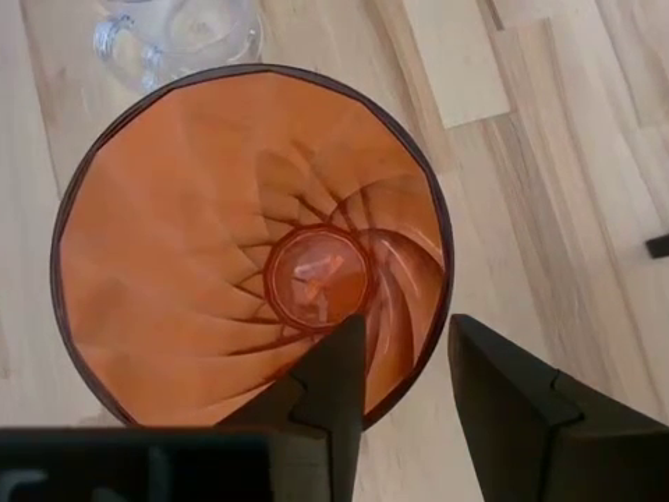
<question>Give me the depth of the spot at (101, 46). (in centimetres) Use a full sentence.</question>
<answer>The spot at (101, 46) appears at a camera distance of 28.4 cm.</answer>
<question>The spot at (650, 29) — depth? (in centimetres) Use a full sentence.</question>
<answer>The distance from the camera to the spot at (650, 29) is 24.9 cm.</answer>
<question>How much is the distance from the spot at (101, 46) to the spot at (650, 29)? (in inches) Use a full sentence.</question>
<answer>distance from the spot at (101, 46) to the spot at (650, 29) is roughly 12.9 in</answer>
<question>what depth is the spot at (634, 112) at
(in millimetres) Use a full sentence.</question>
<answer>The estimated depth of the spot at (634, 112) from the camera is 245 mm.</answer>
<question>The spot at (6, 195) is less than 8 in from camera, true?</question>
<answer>no</answer>
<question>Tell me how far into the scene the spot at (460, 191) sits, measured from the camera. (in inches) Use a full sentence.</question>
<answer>Measured from the camera, the spot at (460, 191) is 9.8 in away.</answer>
